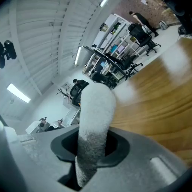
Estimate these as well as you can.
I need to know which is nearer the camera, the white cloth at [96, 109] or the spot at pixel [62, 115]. the white cloth at [96, 109]
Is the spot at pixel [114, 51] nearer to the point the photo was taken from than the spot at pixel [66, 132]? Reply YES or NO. NO
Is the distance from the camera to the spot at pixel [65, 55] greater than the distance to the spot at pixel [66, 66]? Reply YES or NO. NO
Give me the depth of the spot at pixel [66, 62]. 2.90 m
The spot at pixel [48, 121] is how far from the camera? 1.93 m
